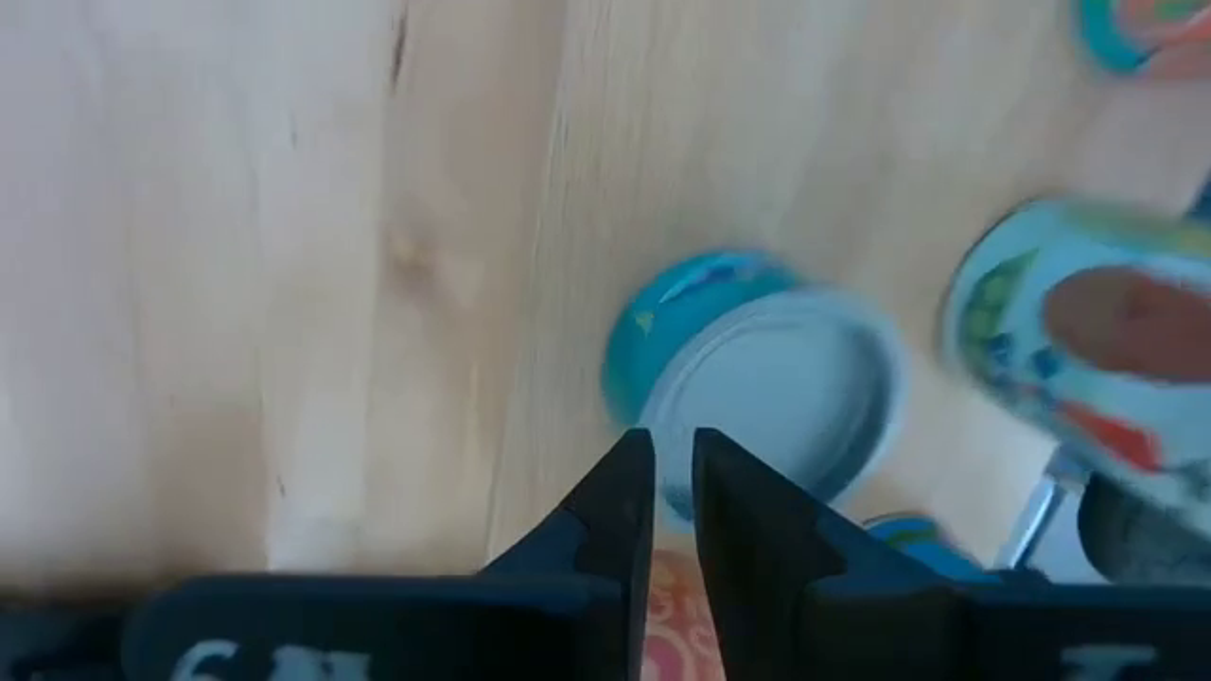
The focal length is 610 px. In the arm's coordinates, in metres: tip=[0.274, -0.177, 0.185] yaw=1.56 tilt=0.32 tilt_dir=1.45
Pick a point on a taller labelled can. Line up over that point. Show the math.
Taller labelled can: pixel (1088, 341)
Going straight down, the gripper lands at: (601, 368)
Error right in the picture ~ 0.101 m
Error up in the picture ~ 0.009 m
Picture right, in the arm's axes = (cos(yaw), sin(yaw)) = (cos(1.56), sin(1.56)) = (0.011, 1.000)
Picture up, in the arm's axes = (-sin(yaw), cos(yaw)) = (-1.000, 0.011)
Move = error right * picture right + error up * picture up = 0.101 * (0.011, 1.000) + 0.009 * (-1.000, 0.011) = (-0.008, 0.101) m
New position = tip + move = (0.274, -0.177) + (-0.008, 0.101) = (0.266, -0.076) m
Distance to move = sqrt((-0.008)**2 + 0.101**2) = 0.101 m
Lined up already (within 0.02 m)? 0.101 >= 0.02, so no
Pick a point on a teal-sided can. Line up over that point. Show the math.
Teal-sided can: pixel (757, 381)
Going straight down, the gripper lands at: (601, 368)
Error right in the picture ~ 0.036 m
Error up in the picture ~ -0.004 m
Picture right, in the arm's axes = (cos(yaw), sin(yaw)) = (cos(1.56), sin(1.56)) = (0.011, 1.000)
Picture up, in the arm's axes = (-sin(yaw), cos(yaw)) = (-1.000, 0.011)
Move = error right * picture right + error up * picture up = 0.036 * (0.011, 1.000) + (-0.004) * (-1.000, 0.011) = (0.004, 0.036) m
New position = tip + move = (0.274, -0.177) + (0.004, 0.036) = (0.278, -0.141) m
Distance to move = sqrt(0.004**2 + 0.036**2) = 0.036 m
Lined up already (within 0.02 m)? 0.036 >= 0.02, so no
